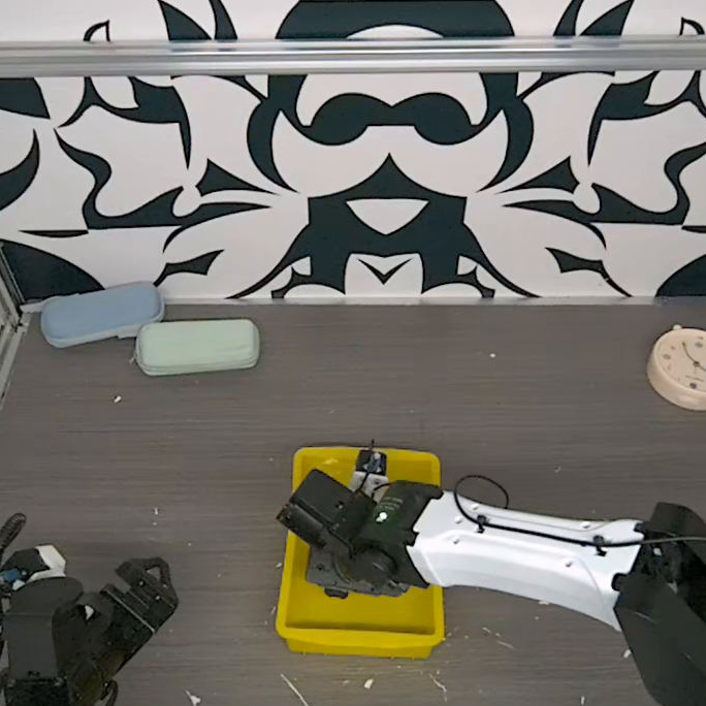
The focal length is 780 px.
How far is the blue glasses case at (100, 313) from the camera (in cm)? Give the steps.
Edge pixels: (39, 326), (162, 300)
Physical size: about 18.4 cm
Size in the image = sqrt((162 - 39)^2 + (326 - 300)^2) = 126 px
Distance from the camera = focal length * physical size / size in the image = 780 * 18.4 / 126 = 113.9 cm
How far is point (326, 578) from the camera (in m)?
0.803
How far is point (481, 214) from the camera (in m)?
1.160
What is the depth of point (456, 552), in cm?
59.8
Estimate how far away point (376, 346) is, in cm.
119.5
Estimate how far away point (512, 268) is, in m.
1.246
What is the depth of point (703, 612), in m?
0.529
